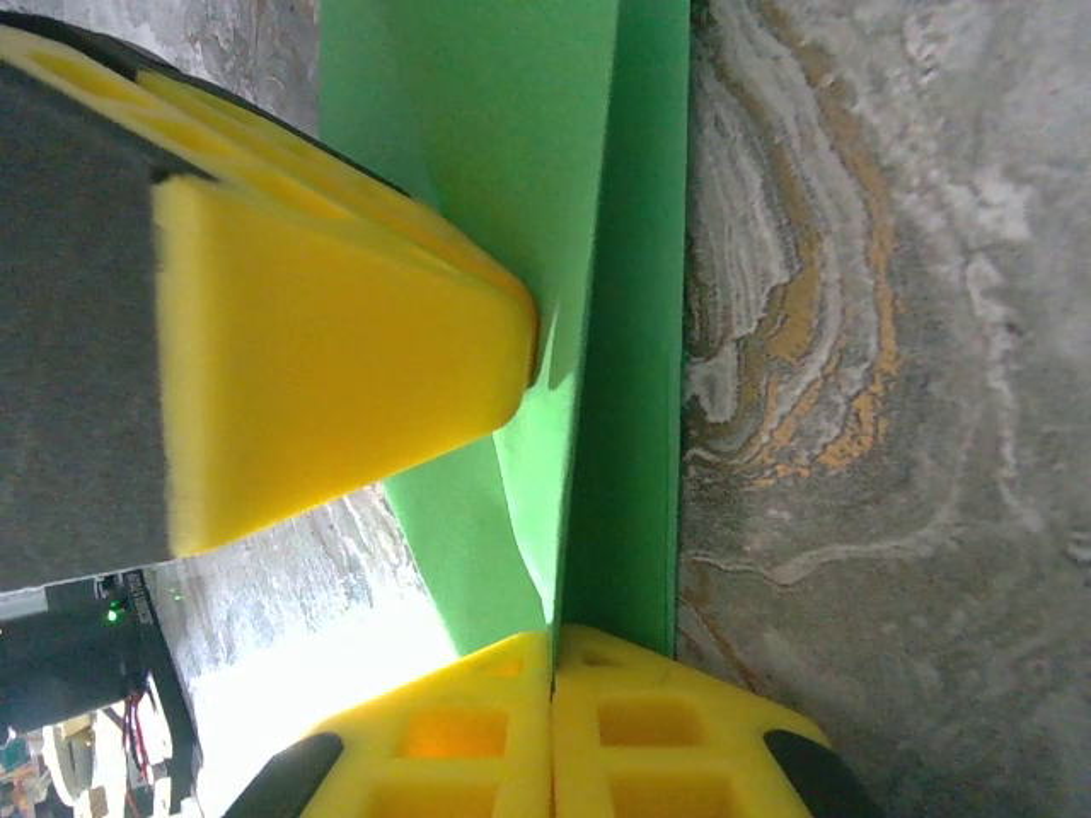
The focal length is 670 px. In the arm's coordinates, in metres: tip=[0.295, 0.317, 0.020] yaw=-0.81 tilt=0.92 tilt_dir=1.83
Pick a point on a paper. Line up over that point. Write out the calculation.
Paper: at (512, 155)
Where the gripper would land: (586, 649)
Offset right in the image: about -0.006 m
Offset up in the image: about 0.072 m
Image right, in the arm's axes = (cos(yaw), sin(yaw)) = (cos(-0.81), sin(-0.81)) = (0.689, -0.724)
Image up, in the arm's axes = (-sin(yaw), cos(yaw)) = (0.724, 0.689)
Move = offset right * image right + offset up * image up = -0.006 * (0.689, -0.724) + 0.072 * (0.724, 0.689) = (0.048, 0.054) m
Goal = tip + move = (0.295, 0.317) + (0.048, 0.054) = (0.343, 0.371) m
Length of the move = sqrt(0.048^2 + 0.054^2) = 0.072 m
Already lined up (within 0.02 m)? 0.072 >= 0.02, so no
